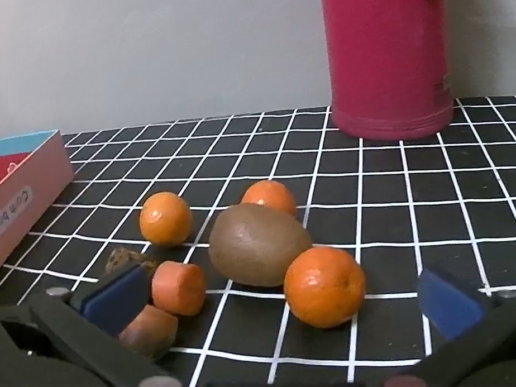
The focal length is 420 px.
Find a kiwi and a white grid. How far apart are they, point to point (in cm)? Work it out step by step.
Kiwi: pixel (254, 240), depth ≈ 22.9 cm
White grid: pixel (270, 129), depth ≈ 45.6 cm
Gap in the image plane ≈ 8.3 cm
Depth gap = 45.6 − 22.9 = 22.7 cm
Total distance = √(gap in the image plane² + depth gap²) = √(8.3² + 22.7²) = 24.2 cm
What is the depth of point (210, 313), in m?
0.231
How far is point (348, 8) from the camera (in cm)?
35.6
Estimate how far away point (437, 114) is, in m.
0.386
